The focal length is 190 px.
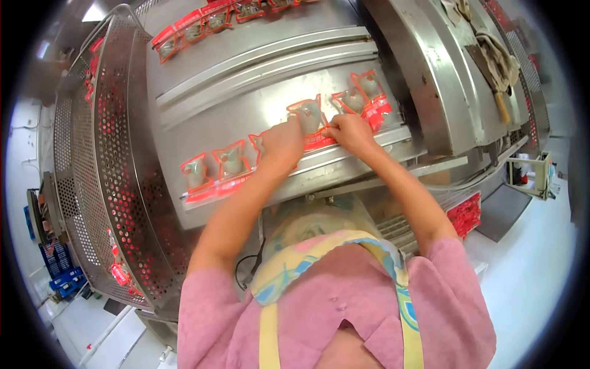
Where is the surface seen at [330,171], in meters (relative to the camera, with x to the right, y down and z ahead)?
(0.080, -0.019, 0.443)

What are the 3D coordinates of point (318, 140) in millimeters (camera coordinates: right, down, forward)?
(49, -87, 415)

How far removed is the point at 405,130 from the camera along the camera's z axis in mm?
397

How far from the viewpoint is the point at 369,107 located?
35.1 cm

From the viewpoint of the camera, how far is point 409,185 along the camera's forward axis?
0.292 metres

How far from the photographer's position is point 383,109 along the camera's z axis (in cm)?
36.5

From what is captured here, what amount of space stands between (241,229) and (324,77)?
14.96 inches

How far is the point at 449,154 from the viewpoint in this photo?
0.977ft

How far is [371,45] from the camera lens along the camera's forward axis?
36.1 centimetres

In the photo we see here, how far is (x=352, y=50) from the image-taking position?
36.3 cm

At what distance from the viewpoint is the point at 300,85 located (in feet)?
1.357

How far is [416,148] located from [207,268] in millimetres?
528

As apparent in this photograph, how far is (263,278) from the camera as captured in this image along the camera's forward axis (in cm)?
25.1

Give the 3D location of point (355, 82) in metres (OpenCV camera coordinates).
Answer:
(0.141, -0.231, 0.391)
